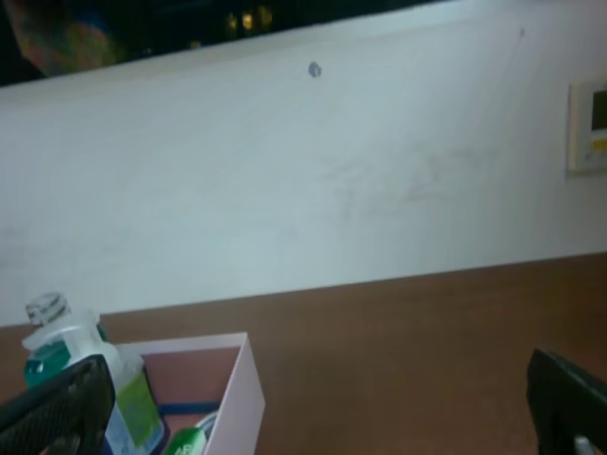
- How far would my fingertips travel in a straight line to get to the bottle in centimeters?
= 31.8
